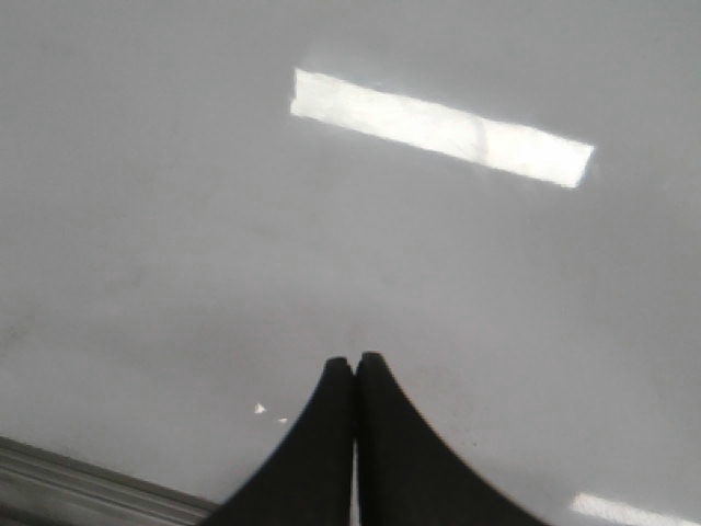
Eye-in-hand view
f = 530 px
Between the board at (493,285) and the spot at (431,472), the one that comes first in depth is the spot at (431,472).
The real-world distance between the spot at (609,500) and the board at (493,285) is approximately 0.08m.
The distance from the camera to the spot at (138,286) is 0.19m.
The range from the camera to the spot at (609,500) is 0.19m.
Straight-line distance, the spot at (192,135) to the spot at (551,187): 0.13m.
Relative to the camera, the spot at (192,135) sits at a depth of 0.20m.
